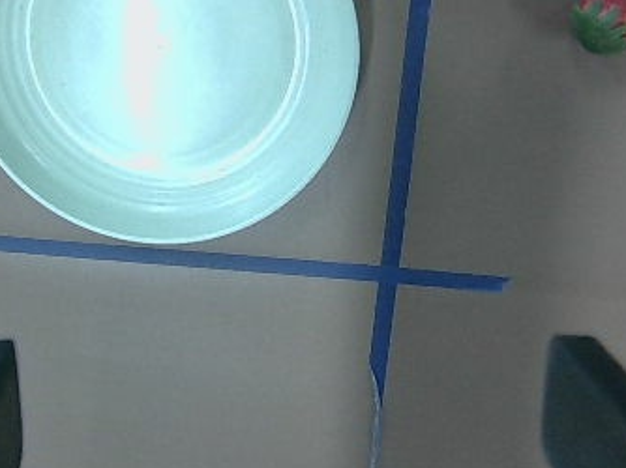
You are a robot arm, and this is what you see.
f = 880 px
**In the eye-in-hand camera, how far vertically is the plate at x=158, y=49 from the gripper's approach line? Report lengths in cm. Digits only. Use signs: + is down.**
-3

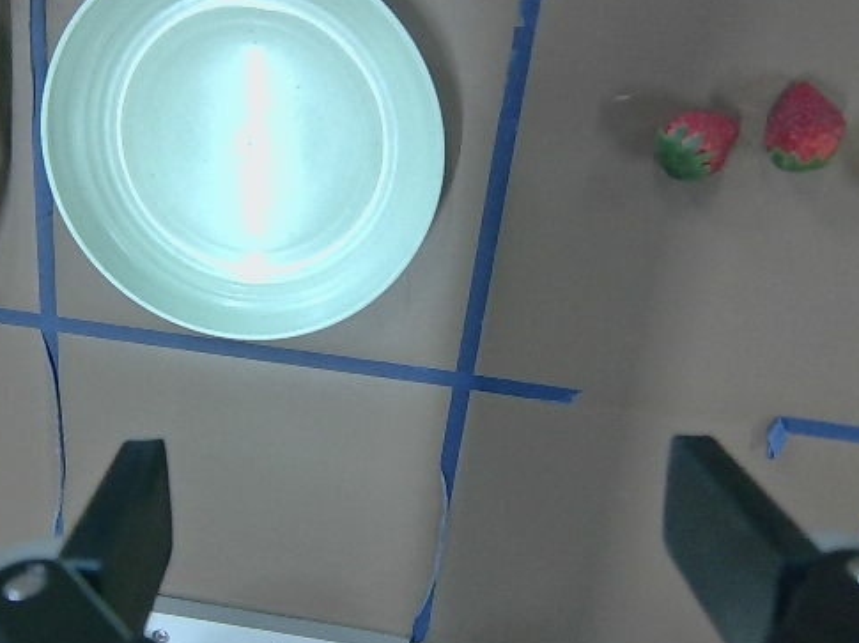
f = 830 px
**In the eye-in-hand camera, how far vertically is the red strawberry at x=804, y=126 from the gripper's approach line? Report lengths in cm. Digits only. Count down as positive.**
-5

